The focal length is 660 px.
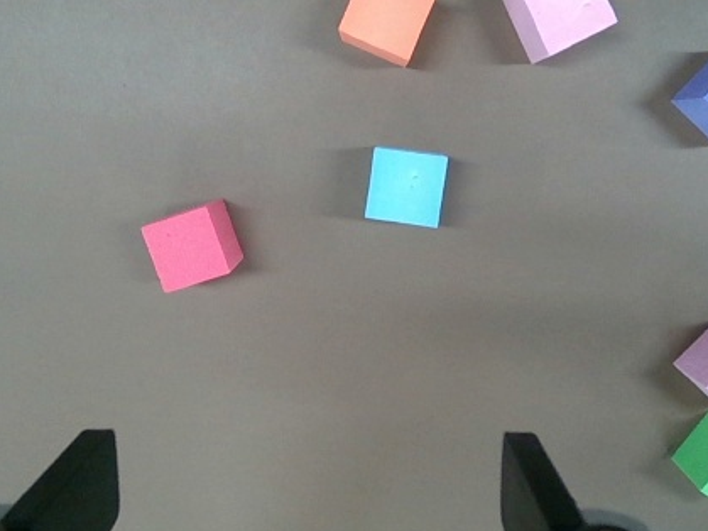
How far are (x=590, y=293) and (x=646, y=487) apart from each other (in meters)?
0.21

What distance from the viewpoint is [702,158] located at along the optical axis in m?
0.59

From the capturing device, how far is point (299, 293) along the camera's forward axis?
0.62 meters

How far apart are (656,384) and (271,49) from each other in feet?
1.57

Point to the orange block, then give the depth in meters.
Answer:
[387, 12], 0.509 meters

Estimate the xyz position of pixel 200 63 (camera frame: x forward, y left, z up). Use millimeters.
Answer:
(576, 138, 182)

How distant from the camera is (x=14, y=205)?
606mm

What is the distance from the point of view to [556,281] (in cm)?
61.4

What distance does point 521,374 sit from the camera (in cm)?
63.4

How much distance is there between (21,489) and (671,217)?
685 millimetres

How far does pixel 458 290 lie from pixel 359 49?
0.781 feet

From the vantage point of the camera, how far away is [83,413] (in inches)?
25.54

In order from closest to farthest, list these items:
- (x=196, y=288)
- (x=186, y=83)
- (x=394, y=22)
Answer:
(x=394, y=22) < (x=186, y=83) < (x=196, y=288)

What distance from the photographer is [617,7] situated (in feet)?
1.84

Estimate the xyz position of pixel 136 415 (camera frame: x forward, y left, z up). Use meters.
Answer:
(0.649, 0.213, -0.146)

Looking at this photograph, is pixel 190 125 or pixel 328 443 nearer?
pixel 190 125

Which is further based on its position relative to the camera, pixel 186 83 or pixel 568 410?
pixel 568 410

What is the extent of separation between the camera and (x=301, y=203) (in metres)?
0.60
